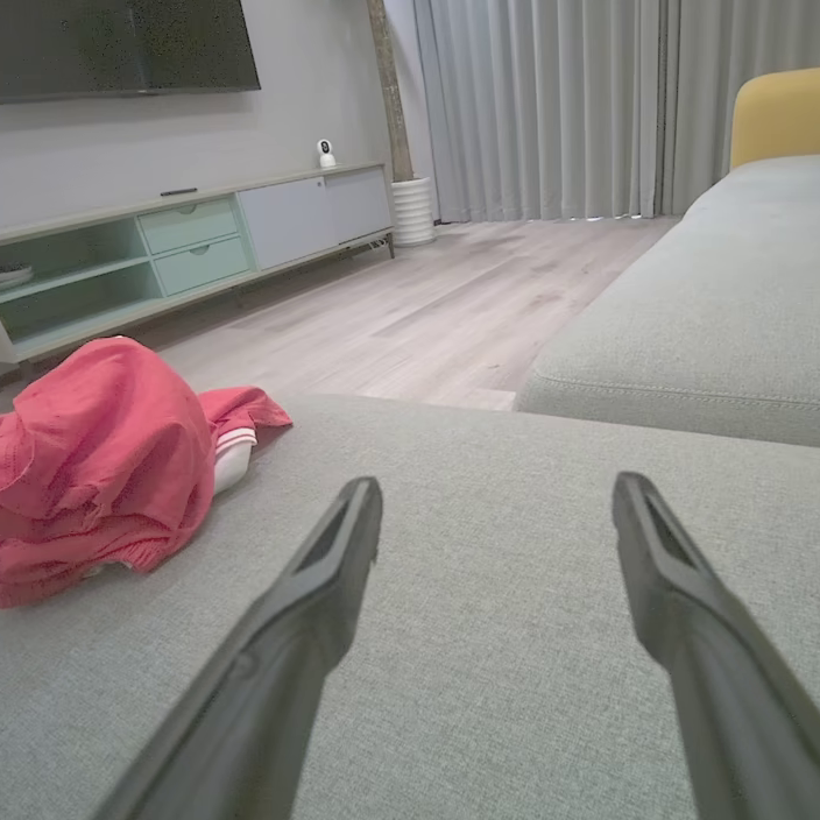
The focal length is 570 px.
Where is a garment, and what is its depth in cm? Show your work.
Pixel: (86, 478)
Opposite edges: (14, 408), (179, 549)
Apparent size = √((179 − 14)² + (549 − 408)²) = 217 px
Actual size ≈ 12.7 cm
Depth = focal length × actual size ÷ apparent size = 570 × 12.7 ÷ 217 = 33.4 cm
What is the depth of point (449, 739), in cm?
23.2
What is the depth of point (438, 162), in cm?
401.0
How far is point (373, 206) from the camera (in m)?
3.028
